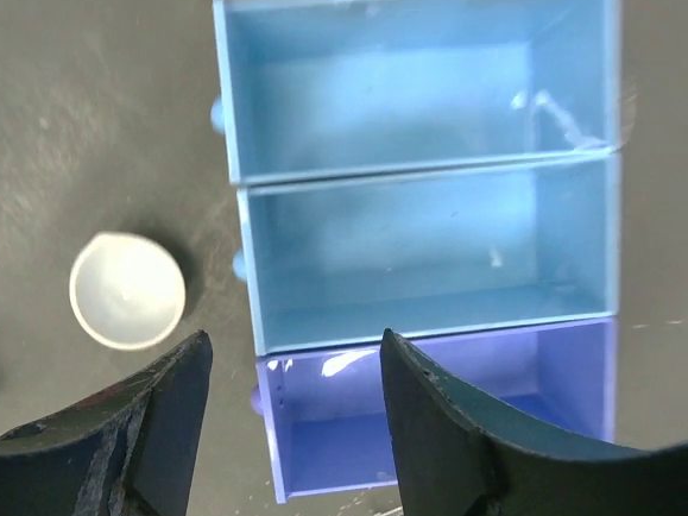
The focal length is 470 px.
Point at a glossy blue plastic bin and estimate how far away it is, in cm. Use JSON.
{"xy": [344, 83], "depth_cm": 26.3}
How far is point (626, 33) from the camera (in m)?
0.263
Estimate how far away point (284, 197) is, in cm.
27.2
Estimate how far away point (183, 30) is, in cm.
25.7
